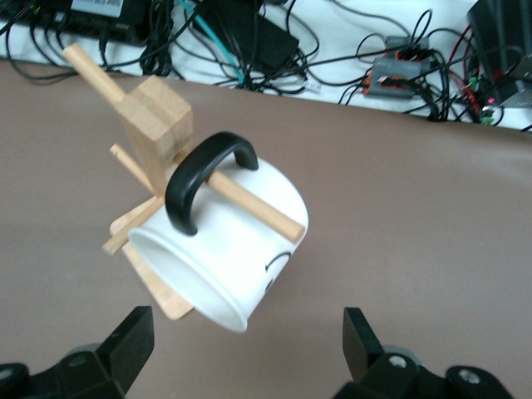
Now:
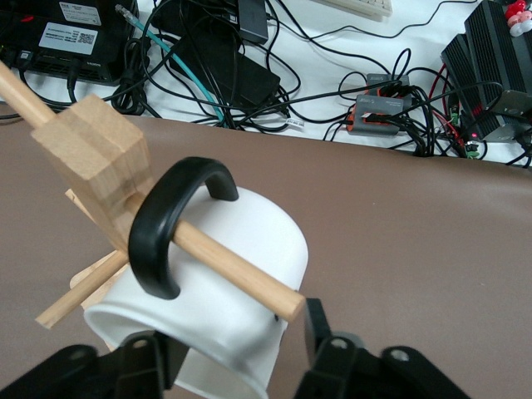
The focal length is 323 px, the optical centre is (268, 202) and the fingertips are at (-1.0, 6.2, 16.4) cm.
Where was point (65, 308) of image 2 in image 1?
[122, 238]
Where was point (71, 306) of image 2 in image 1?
[127, 237]
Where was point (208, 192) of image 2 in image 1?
[235, 159]
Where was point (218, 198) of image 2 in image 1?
[242, 165]
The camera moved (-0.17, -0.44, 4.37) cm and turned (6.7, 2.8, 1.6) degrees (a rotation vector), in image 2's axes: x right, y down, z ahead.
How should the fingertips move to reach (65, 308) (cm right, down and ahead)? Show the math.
In image 1: (122, 238)
Lens distortion: small
Corrected for the turn = (122, 238) rotated by (-6.7, -2.8, -1.6) degrees = (101, 283)
Disparity in x = 101 − 65 = 36 px
Pixels from centre = 101 − 268 = -167 px
Depth = (focal length × move right − pixels from centre × move ahead) / disparity = (323 × (-0.17) − (-167) × 4.37) / 36 = (-54.91 − (-729.79)) / 36 = 674.88 / 36 = 18.7 cm
Right of the camera ≈ -11.9 cm
Down from the camera ≈ 6.2 cm
From the fingertips = (right, down, depth) − fingertips = (-11.9, 6.2, 18.7) − (-1.0, 6.2, 16.4) = (-10.9, 0.0, 2.3) cm
Is that point where the fingertips would close? no
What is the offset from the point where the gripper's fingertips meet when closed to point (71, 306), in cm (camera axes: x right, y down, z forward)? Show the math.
In image 1: (127, 237)
Lens distortion: small
Corrected for the turn = (127, 237) rotated by (-6.7, -2.8, -1.6) degrees = (106, 282)
Disparity in x = 106 − 71 = 35 px
Pixels from centre = 106 − 268 = -162 px
Depth = (focal length × move right − pixels from centre × move ahead) / disparity = (323 × (-0.17) − (-162) × 4.37) / 35 = (-54.91 − (-707.94)) / 35 = 653.03 / 35 = 18.7 cm
Right of the camera = (x − centre x) × depth / focal length = (71 − 268) × 18.7 / 323 = -11.4 cm
Down from the camera = (y − centre y) × depth / focal length = (306 − 202) × 18.7 / 323 = 6.0 cm
From the fingertips = (right, down, depth) − fingertips = (-11.4, 6.0, 18.7) − (-1.0, 6.2, 16.4) = (-10.4, -0.2, 2.3) cm
Is that point where the fingertips would close? no
